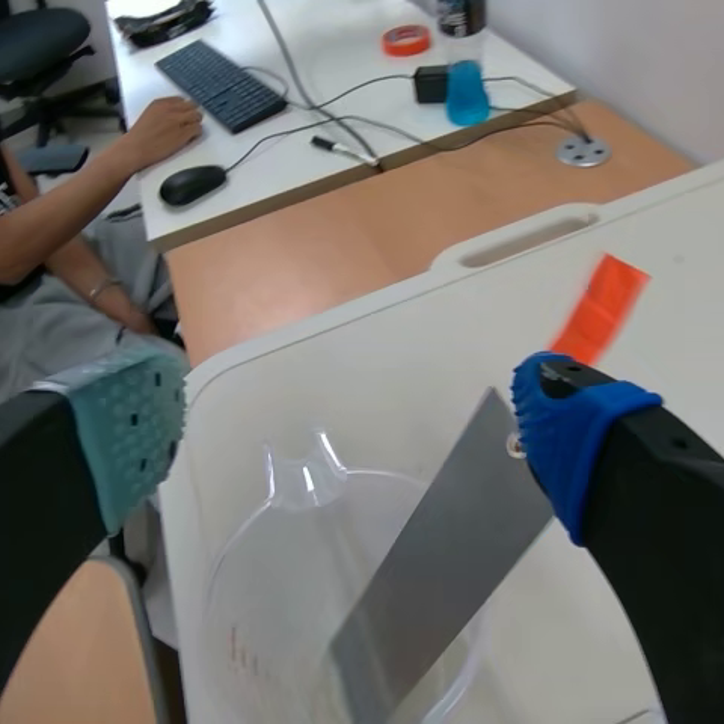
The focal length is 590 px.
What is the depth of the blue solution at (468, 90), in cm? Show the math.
Physical size: about 8.7 cm
Opposite edges: (468, 61), (468, 124)
Size in pixels = 124 - 61 = 63 px
Depth = focal length * physical size / size in pixels = 590 * 8.7 / 63 = 81.5 cm
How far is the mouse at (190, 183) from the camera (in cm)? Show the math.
Physical size: about 10.3 cm
Opposite edges: (161, 198), (223, 167)
Size in pixels = sqrt((223 - 161)^2 + (198 - 167)^2) = 69 px
Depth = focal length * physical size / size in pixels = 590 * 10.3 / 69 = 88.1 cm
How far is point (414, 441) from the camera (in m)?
0.327
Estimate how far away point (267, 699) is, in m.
0.258
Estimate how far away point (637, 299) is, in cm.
36.7
